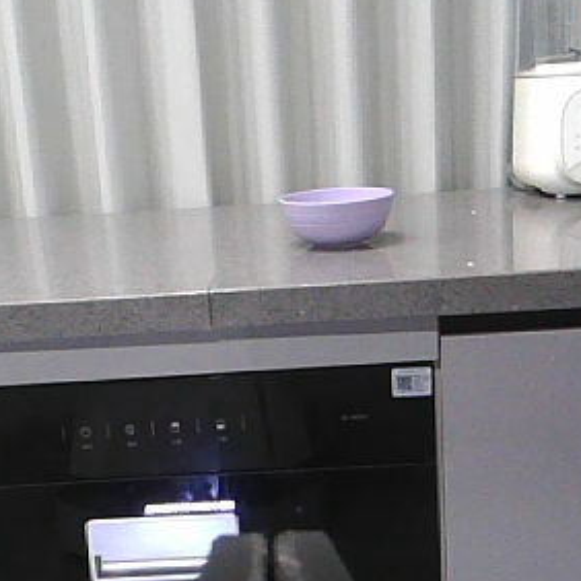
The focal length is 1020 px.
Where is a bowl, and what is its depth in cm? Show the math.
Pixel: (340, 215)
Endpoints: (287, 217), (386, 217)
Size in the image = 386 - 287 = 99 px
Actual size ≈ 11.1 cm
Distance from the camera = focal length * actual size / size in the image = 1020 * 11.1 / 99 = 114.4 cm
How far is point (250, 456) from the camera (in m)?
1.054
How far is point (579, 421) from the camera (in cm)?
102.4
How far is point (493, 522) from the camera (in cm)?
106.0
